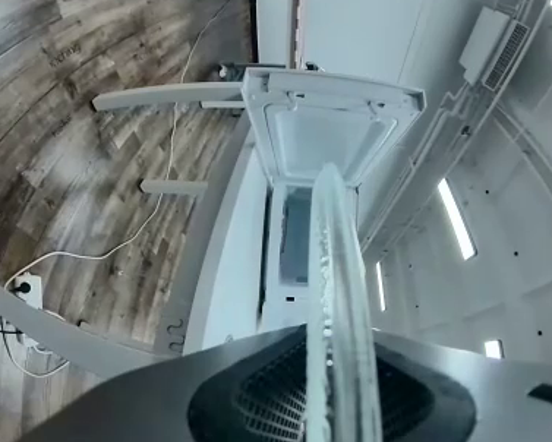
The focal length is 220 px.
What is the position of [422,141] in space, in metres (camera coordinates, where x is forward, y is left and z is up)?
(3.128, -2.481, 1.409)

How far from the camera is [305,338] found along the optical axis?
3.64 inches

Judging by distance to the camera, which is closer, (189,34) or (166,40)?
(166,40)

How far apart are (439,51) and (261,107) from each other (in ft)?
12.005

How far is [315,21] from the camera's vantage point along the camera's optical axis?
7.300 ft

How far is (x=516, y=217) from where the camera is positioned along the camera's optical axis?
5.889 feet

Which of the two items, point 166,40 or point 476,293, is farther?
point 476,293

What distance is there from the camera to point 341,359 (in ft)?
0.247

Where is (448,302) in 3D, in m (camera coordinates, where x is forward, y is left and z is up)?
(2.970, -2.930, -1.478)

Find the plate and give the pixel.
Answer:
(340, 335)

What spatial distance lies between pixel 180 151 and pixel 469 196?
3960 mm

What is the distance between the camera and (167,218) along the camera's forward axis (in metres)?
1.322

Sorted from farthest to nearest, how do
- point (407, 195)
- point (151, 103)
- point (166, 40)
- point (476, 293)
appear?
point (407, 195) → point (476, 293) → point (166, 40) → point (151, 103)

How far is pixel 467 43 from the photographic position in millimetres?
1784

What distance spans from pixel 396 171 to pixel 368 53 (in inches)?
92.60

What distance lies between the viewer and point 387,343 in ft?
0.247

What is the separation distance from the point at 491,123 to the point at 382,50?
6.419ft

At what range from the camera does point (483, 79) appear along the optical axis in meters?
1.712
